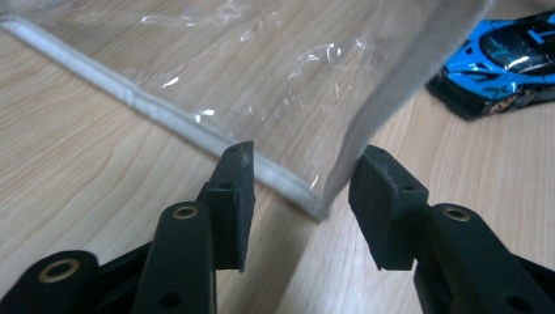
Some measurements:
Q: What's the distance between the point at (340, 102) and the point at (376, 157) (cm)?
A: 8.8 centimetres
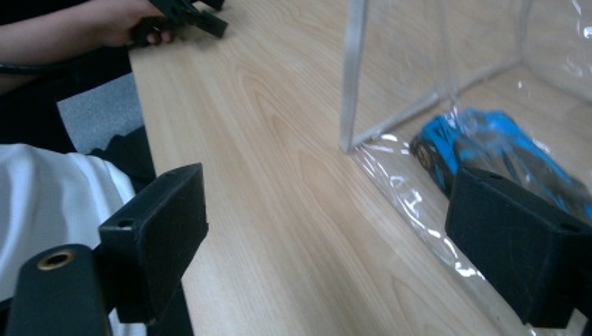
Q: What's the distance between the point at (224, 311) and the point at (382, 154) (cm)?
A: 16.8 centimetres
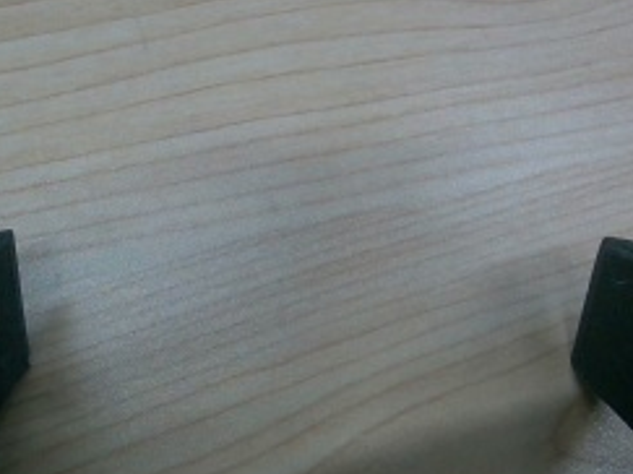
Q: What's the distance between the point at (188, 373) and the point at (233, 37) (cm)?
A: 7.8 centimetres
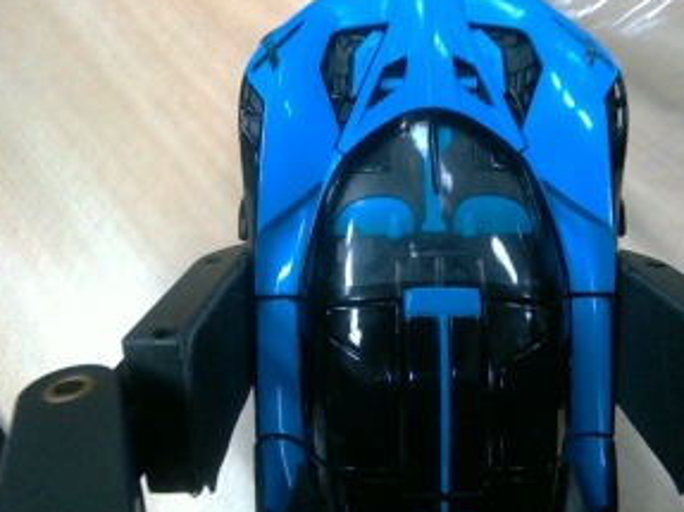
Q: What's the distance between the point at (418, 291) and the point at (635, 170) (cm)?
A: 10.7 centimetres
